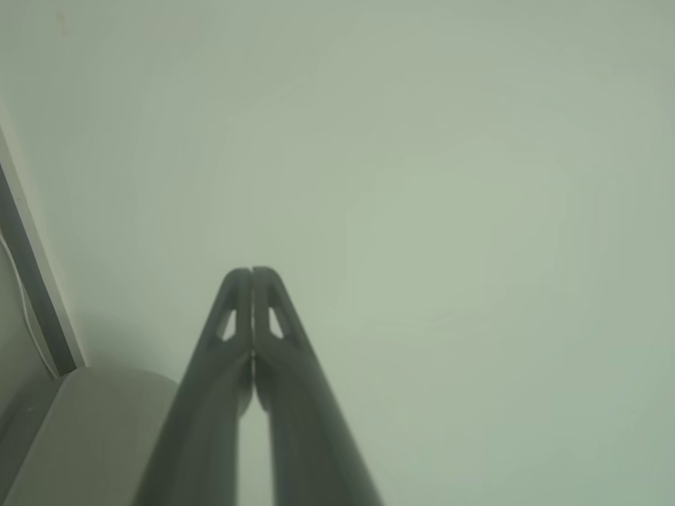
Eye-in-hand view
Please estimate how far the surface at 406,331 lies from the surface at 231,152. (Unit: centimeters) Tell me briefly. The surface at 406,331 and the surface at 231,152 sit about 49.6 cm from each other.
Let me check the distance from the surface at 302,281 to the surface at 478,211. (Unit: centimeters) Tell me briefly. Taking depth into account, the surface at 302,281 and the surface at 478,211 are 33.1 cm apart.
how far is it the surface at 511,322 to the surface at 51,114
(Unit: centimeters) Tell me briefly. The surface at 51,114 lies at a distance from the surface at 511,322 of about 91.8 cm.
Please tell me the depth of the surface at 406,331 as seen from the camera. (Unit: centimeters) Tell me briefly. In camera coordinates, the surface at 406,331 has a depth of 92.7 cm.
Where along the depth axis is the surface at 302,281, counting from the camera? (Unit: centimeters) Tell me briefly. The surface at 302,281 lies at roughly 84.9 cm from the camera.
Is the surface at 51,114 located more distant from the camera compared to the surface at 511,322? no
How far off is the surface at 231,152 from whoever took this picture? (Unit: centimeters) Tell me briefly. The surface at 231,152 is at a depth of 70.8 cm.
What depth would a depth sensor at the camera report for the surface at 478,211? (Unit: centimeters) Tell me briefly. The surface at 478,211 is at a depth of 80.0 cm.
